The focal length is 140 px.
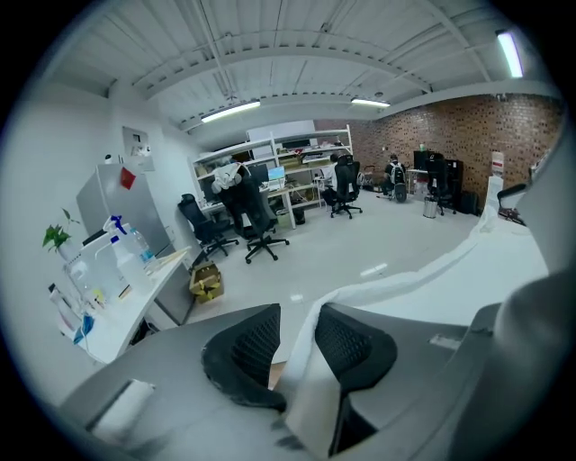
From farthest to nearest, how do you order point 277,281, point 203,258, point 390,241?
1. point 203,258
2. point 390,241
3. point 277,281

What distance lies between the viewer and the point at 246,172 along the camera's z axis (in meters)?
1.30

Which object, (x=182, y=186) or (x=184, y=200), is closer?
(x=184, y=200)

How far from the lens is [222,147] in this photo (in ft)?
12.25

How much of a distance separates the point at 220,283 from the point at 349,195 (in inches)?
93.82

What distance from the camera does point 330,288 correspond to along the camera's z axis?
1147mm

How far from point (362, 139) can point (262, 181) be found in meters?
4.38

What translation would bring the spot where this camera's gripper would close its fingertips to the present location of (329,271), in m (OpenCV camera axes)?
(0.395, 0.338, 1.233)

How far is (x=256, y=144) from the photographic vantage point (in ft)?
8.72

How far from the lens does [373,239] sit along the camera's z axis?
65.89 inches

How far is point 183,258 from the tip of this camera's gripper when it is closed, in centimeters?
69.4

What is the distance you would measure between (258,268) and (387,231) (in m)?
1.88

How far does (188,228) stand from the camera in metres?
1.89

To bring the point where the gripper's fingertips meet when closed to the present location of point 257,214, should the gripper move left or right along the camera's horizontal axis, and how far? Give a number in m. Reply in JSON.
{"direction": "left", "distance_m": 0.386}

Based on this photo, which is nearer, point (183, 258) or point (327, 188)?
point (183, 258)

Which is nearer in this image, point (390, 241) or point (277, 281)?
point (277, 281)

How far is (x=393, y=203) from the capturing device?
2.73 metres

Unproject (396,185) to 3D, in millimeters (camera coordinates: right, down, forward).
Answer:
(2371, -1079, 2491)

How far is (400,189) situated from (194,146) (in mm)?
5104

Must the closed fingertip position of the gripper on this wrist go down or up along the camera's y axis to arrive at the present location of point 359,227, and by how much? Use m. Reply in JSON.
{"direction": "up", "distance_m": 0.157}

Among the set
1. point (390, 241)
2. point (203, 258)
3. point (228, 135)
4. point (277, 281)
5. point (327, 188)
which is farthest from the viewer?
point (228, 135)

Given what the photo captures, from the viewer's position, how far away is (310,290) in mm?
1180

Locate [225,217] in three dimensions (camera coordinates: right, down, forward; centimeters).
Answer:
(-140.8, -35.2, 272.8)

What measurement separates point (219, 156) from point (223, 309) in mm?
3179

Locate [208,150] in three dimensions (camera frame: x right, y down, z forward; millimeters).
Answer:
(-2629, -2650, 3512)

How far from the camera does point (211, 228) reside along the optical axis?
189.0cm

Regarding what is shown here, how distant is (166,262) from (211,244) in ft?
6.40
